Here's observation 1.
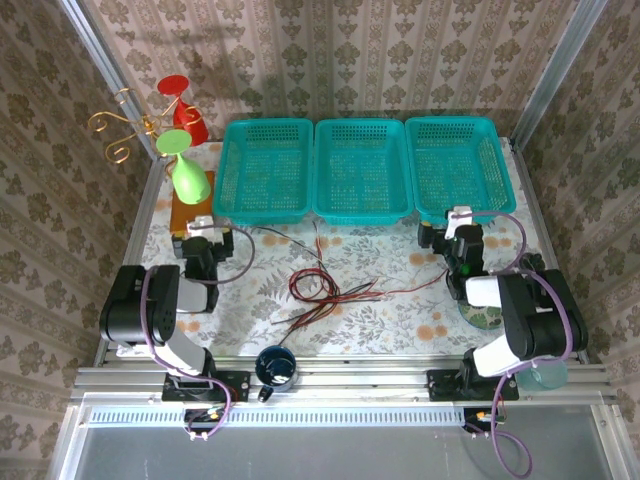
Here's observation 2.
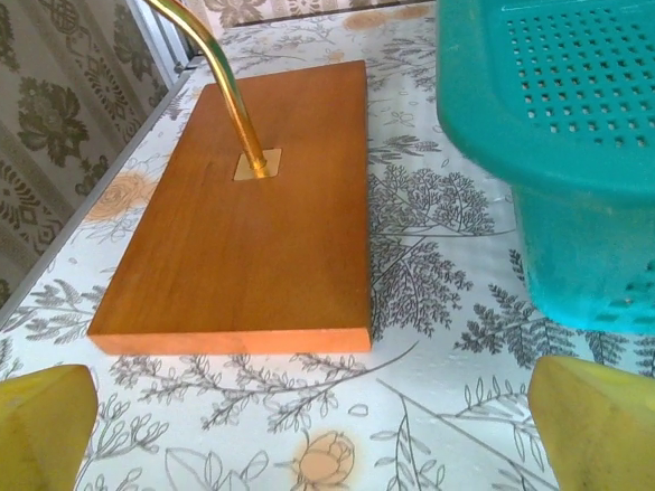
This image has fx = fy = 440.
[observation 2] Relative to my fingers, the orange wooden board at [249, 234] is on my left.
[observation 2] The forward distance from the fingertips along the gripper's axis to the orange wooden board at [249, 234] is 113 mm.
